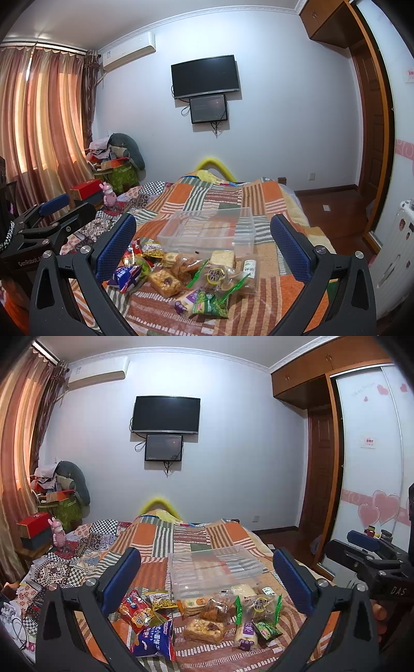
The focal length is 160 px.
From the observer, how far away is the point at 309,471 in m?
2.037

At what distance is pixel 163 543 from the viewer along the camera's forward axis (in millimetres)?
767

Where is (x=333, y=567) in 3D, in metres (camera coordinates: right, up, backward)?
(1.171, -0.599, -1.050)

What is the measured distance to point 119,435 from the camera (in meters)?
1.435

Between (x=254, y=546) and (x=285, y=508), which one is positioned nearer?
(x=254, y=546)

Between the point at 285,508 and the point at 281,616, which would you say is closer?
the point at 281,616

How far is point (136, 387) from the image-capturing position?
1.328 metres

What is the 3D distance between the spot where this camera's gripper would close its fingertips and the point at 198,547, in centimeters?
67.2

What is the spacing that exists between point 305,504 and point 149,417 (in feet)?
8.006

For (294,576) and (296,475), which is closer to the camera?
(294,576)

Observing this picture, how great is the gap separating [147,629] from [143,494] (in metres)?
1.600

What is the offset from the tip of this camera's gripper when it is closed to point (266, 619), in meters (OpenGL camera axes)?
(0.120, -0.203, -0.113)

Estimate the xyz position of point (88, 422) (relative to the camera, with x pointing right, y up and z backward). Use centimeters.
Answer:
(-137.6, 93.4, -127.0)

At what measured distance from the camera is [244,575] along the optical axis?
1.506 ft

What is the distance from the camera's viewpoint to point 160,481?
5.510ft

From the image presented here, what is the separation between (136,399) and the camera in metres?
1.319

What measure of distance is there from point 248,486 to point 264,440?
2.163 ft

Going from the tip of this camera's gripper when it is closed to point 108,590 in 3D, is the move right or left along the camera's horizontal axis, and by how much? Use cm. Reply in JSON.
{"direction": "left", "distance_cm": 5.3}

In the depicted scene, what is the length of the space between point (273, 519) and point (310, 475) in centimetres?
90.1

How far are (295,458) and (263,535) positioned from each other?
1265 millimetres

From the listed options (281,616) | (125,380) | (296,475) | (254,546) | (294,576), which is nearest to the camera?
(294,576)

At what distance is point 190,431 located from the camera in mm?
1567

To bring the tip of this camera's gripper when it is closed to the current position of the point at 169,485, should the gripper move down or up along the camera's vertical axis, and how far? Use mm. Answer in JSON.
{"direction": "up", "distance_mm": 234}

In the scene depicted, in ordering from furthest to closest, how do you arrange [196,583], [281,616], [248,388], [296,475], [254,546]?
[296,475] > [248,388] > [254,546] > [196,583] > [281,616]

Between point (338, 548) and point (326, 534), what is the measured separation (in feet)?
4.734

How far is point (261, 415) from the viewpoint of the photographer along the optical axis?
5.873 ft

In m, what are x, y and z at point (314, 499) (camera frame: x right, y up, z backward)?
(1.566, 0.053, -1.964)
